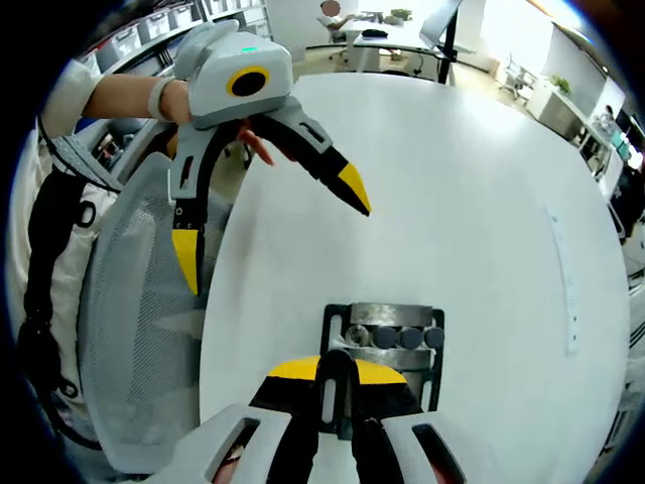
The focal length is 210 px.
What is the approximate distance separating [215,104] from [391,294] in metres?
0.237

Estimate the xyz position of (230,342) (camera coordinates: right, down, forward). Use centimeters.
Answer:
(-12.4, 10.5, 22.5)

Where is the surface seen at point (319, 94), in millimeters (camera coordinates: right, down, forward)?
(-28, -386, 403)

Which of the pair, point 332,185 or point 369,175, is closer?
point 332,185

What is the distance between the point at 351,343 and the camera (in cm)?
17.4

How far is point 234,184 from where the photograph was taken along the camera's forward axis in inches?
48.42

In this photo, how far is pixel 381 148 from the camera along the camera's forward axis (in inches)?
12.25

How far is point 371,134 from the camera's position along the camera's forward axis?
32.6 cm

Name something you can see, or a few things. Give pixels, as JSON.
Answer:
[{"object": "rubber stopper", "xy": [337, 365]}]

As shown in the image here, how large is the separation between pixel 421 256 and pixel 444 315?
75mm

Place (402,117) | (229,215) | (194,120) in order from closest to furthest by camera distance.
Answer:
(194,120), (229,215), (402,117)

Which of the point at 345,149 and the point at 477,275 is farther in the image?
the point at 345,149

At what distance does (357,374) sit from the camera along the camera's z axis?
0.089 meters

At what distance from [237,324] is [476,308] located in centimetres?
28.9

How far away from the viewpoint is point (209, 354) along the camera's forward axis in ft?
0.724

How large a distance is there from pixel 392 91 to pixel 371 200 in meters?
0.365

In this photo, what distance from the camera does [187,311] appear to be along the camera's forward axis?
0.252 m

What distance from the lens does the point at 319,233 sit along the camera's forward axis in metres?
0.263
